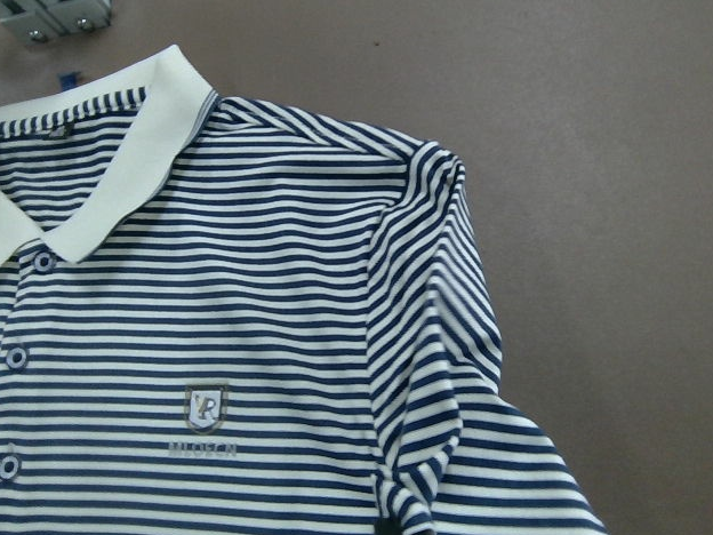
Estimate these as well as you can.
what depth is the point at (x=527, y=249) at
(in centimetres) 22.8 cm
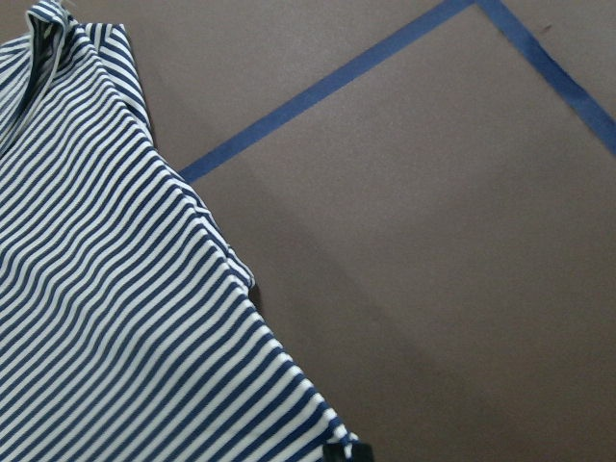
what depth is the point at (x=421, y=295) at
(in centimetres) 19.2 cm
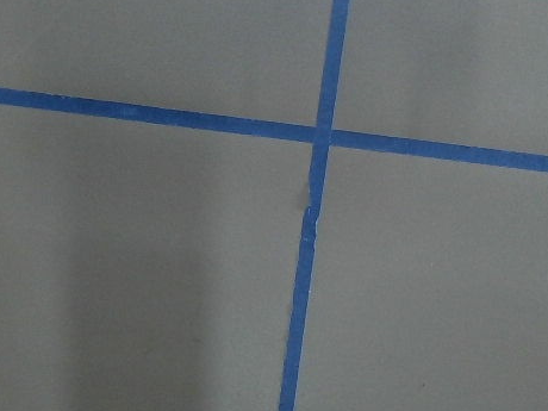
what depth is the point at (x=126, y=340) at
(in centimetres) 35.7 cm
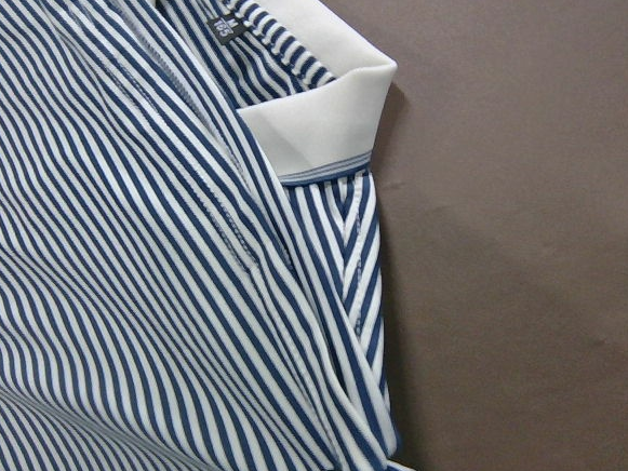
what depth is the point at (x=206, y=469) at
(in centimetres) 20.2 cm
